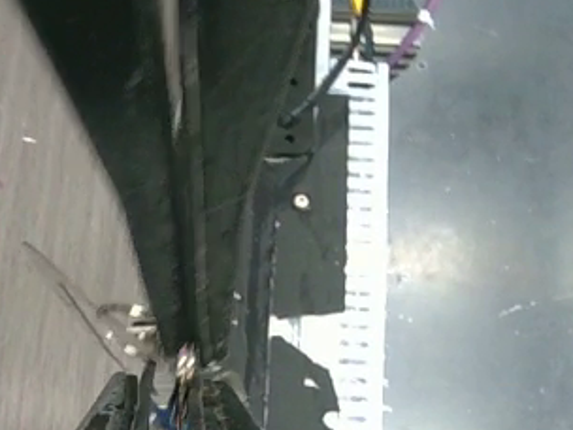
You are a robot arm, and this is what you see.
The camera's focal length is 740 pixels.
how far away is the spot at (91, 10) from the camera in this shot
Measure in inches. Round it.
about 4 in
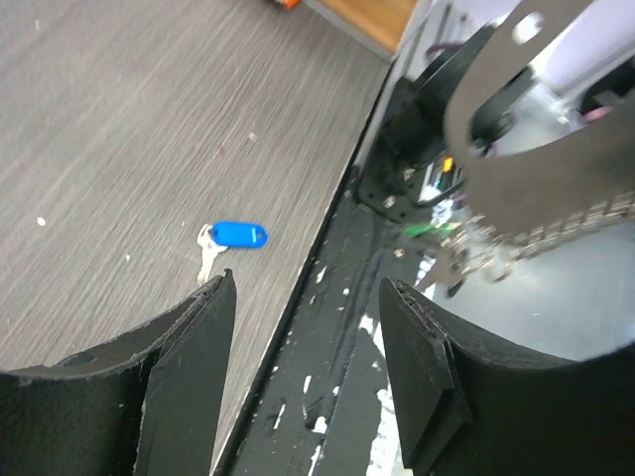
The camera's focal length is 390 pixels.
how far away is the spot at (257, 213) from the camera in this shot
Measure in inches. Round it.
about 14 in
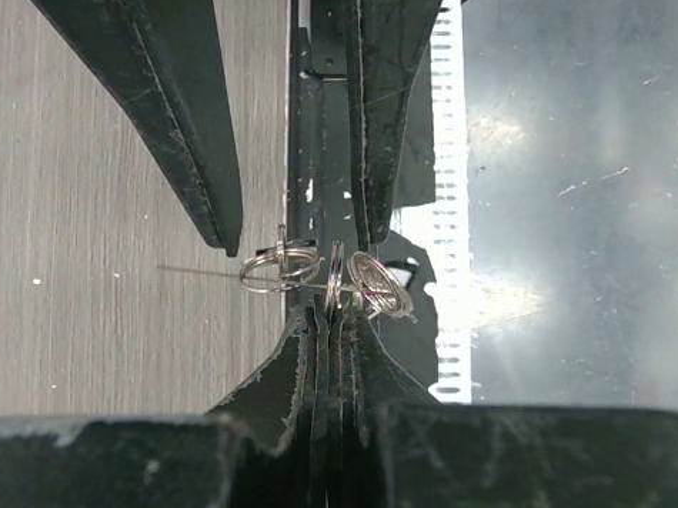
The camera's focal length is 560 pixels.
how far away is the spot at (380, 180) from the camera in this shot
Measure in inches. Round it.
about 4 in
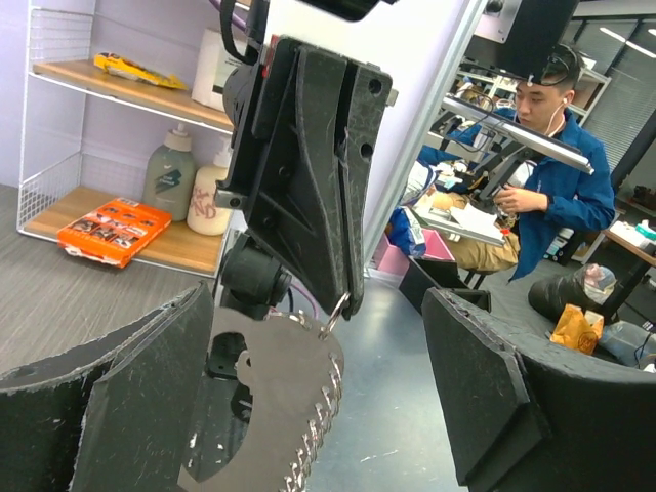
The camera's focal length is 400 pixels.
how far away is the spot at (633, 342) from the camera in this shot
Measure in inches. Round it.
about 116 in
